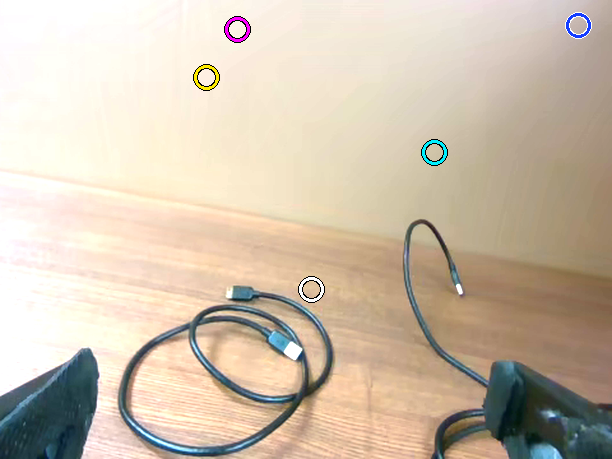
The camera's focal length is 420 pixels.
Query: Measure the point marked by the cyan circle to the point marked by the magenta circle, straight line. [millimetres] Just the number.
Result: 314
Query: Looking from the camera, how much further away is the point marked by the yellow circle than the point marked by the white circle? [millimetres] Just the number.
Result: 81
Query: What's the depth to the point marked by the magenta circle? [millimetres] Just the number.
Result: 533
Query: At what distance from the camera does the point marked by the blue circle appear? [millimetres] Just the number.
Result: 514
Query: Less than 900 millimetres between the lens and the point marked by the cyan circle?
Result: Yes.
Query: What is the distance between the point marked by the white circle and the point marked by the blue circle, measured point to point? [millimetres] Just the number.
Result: 464
